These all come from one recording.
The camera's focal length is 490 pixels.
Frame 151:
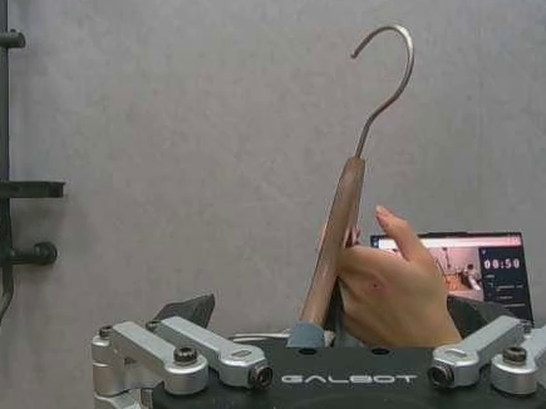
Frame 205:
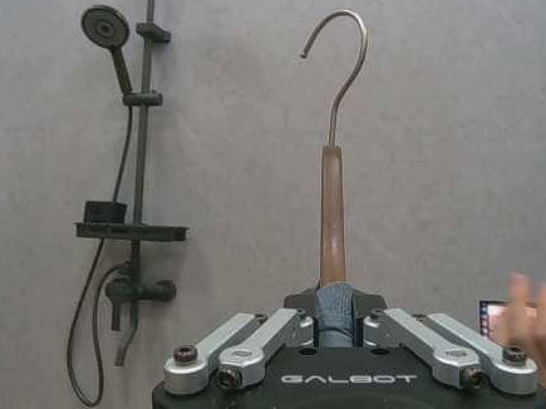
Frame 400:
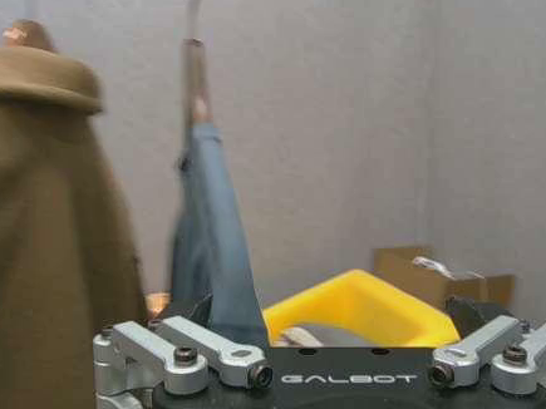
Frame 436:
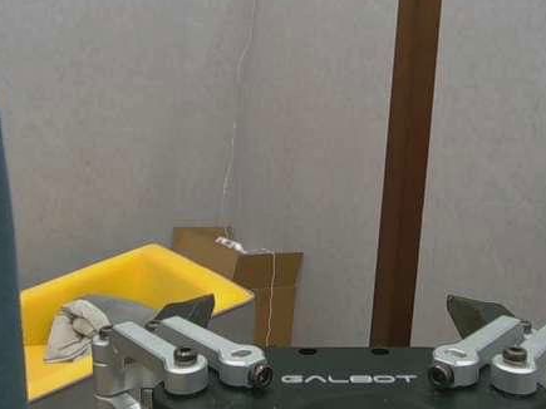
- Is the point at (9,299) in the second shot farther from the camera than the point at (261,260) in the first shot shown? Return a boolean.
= true
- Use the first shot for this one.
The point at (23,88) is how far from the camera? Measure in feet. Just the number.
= 4.2
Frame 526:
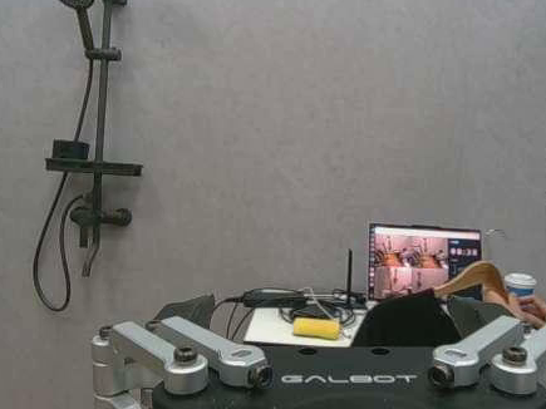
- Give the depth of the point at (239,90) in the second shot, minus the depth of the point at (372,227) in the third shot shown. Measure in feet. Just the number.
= -3.0
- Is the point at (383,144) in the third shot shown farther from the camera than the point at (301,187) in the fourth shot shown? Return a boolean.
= true
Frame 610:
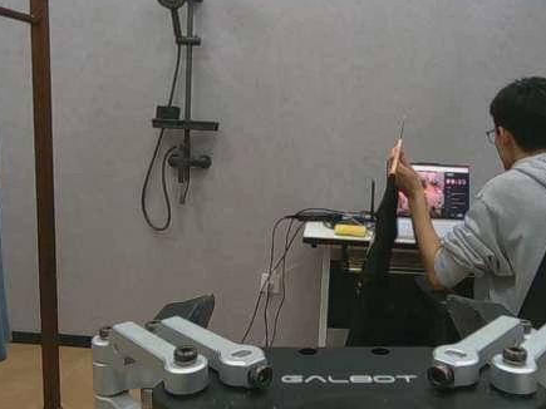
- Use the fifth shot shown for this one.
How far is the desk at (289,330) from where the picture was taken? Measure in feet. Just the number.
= 4.0
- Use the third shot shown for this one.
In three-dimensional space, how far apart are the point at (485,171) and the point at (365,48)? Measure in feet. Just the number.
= 2.8
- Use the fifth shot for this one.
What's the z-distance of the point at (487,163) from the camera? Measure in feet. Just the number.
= 5.2
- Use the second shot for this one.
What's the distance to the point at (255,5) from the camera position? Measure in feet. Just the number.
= 4.5
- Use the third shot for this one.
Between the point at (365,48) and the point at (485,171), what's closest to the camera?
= point at (485,171)
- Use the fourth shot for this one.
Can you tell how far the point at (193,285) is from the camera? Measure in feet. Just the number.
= 5.6
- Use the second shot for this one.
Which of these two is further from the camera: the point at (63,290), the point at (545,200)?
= point at (63,290)
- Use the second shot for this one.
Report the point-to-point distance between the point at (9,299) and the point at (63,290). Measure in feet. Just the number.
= 0.6
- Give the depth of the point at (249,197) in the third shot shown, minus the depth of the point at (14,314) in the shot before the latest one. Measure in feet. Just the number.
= 1.3
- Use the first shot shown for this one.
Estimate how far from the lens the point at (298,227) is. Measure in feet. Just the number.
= 4.1
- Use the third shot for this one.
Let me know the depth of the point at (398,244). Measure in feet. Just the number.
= 7.6
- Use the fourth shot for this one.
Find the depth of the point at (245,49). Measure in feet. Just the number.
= 7.8
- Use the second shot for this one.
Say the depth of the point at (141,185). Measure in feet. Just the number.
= 4.5
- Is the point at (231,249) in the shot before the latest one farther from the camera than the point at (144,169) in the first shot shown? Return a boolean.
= true
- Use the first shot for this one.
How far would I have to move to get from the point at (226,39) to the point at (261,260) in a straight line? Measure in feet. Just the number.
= 1.8
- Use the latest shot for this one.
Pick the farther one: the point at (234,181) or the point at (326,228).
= point at (234,181)
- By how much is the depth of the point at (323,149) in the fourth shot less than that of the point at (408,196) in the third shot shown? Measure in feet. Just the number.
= 2.0
